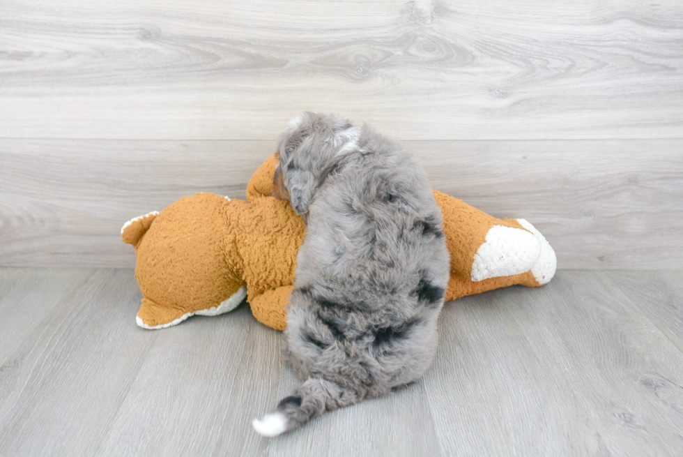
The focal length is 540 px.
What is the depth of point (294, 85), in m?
0.707
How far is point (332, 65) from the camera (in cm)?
70.1
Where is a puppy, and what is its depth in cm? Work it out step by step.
Pixel: (356, 268)
Opposite edges: (353, 402), (359, 129)
Apparent size = √((359 − 353)² + (402 − 129)²) = 273 px
Actual size ≈ 27.7 cm
Depth = focal length × actual size / apparent size = 540 × 27.7 / 273 = 54.8 cm
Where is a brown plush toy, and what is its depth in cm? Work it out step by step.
Pixel: (271, 239)
Opposite edges: (139, 257), (550, 246)
Apparent size = √((550 − 139)² + (257 − 246)²) = 411 px
Actual size ≈ 50.3 cm
Depth = focal length × actual size / apparent size = 540 × 50.3 / 411 = 66.1 cm
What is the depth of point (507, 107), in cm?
71.7
